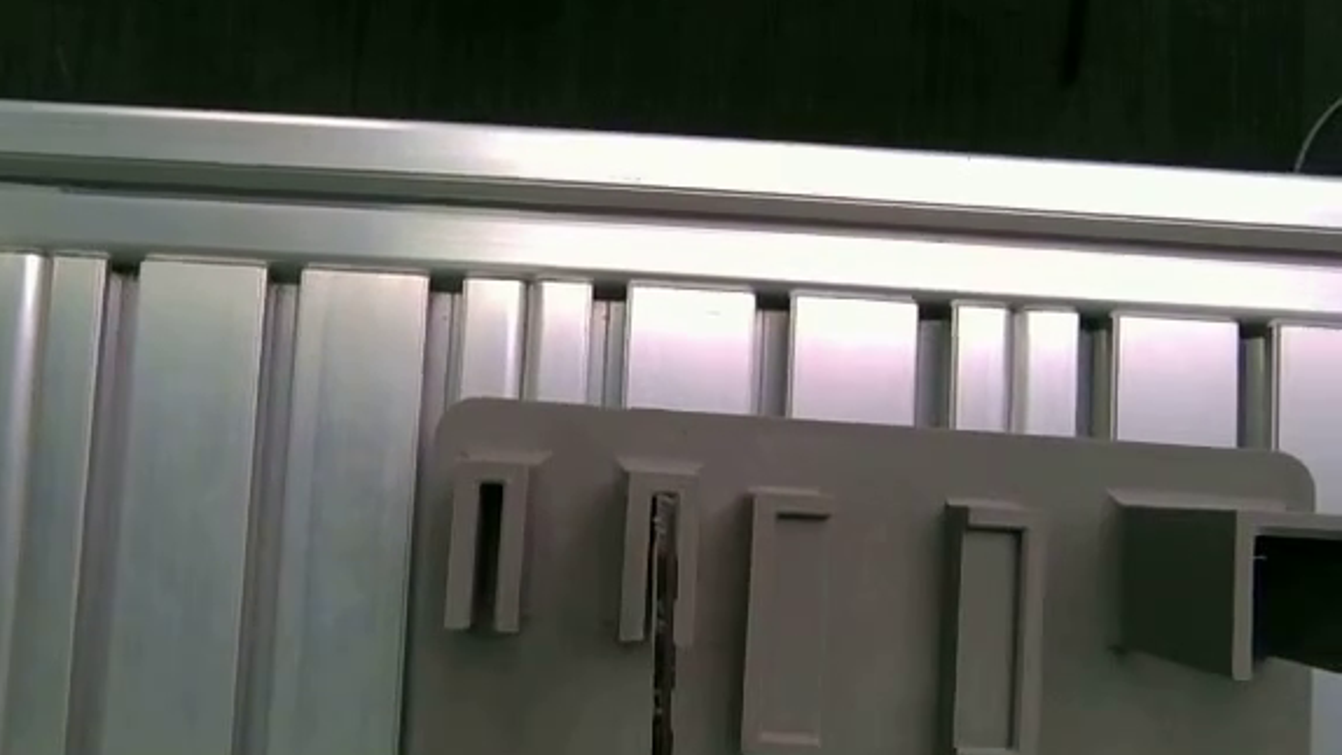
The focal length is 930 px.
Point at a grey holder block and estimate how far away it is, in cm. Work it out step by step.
Pixel: (997, 541)
Endpoints: (944, 637), (1042, 639)
Apparent size = √((1042 - 944)² + (639 - 637)²) = 98 px
Physical size ≈ 2.0 cm
Distance = focal length · physical size / apparent size = 930 · 2.0 / 98 = 19.0 cm
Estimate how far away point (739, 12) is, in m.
1.029
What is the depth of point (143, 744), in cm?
21.5
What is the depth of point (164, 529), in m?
0.218
